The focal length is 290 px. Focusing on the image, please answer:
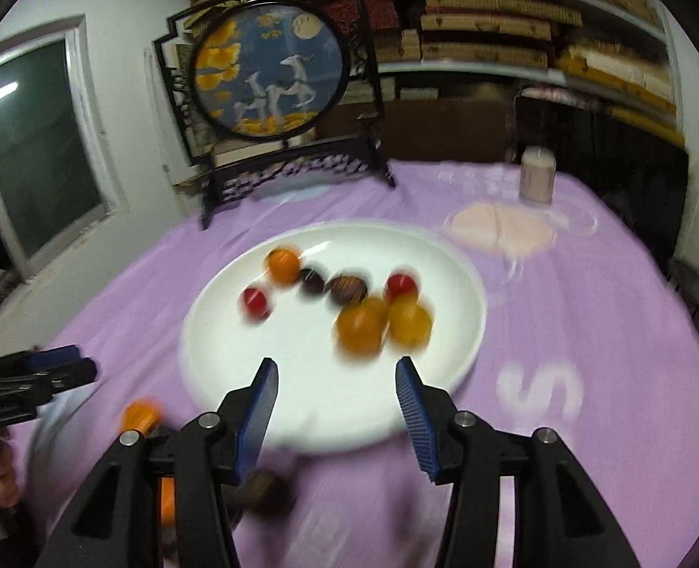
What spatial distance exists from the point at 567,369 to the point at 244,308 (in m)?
0.283

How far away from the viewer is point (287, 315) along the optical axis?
262mm

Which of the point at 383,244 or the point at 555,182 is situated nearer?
the point at 383,244

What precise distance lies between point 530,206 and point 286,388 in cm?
44.7

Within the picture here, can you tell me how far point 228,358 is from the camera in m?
0.226

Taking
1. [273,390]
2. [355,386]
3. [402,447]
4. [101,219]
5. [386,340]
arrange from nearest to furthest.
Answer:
[273,390]
[402,447]
[355,386]
[386,340]
[101,219]

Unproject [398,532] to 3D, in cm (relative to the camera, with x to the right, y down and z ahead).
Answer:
(2.9, 13.7, 11.4)

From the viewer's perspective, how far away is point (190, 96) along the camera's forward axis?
0.404 m

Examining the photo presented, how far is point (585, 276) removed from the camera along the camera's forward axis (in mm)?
247

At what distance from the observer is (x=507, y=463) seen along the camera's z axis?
0.202 feet

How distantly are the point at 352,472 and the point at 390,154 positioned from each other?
118.3cm

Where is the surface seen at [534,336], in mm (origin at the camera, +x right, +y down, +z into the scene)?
(157, 44, 206)

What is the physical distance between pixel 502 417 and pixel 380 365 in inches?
3.86

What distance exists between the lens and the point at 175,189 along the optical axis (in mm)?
1261

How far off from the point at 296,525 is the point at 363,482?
49mm

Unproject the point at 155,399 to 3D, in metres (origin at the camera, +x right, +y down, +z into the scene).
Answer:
(-0.171, 0.101, 0.199)

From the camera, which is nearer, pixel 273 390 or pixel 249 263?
pixel 273 390

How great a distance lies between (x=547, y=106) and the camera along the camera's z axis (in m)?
0.727

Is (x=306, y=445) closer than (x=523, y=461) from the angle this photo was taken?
No

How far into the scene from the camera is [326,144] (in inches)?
20.64

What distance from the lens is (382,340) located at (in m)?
0.225

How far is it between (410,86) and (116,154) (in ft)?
4.415

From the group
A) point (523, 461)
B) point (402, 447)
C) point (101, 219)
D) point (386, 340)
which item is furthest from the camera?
point (101, 219)
